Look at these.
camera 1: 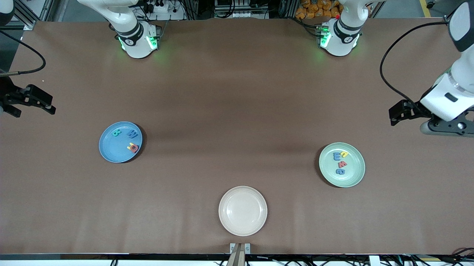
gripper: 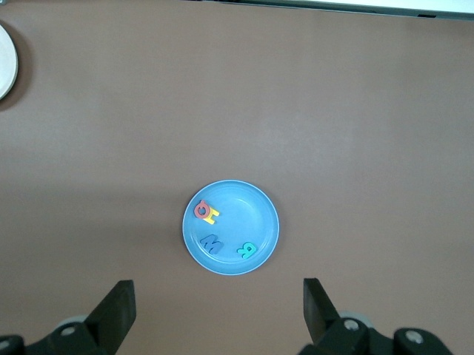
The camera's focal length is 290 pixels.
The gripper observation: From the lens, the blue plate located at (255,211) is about 60.4 cm away.
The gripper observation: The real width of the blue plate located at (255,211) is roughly 19.9 cm.
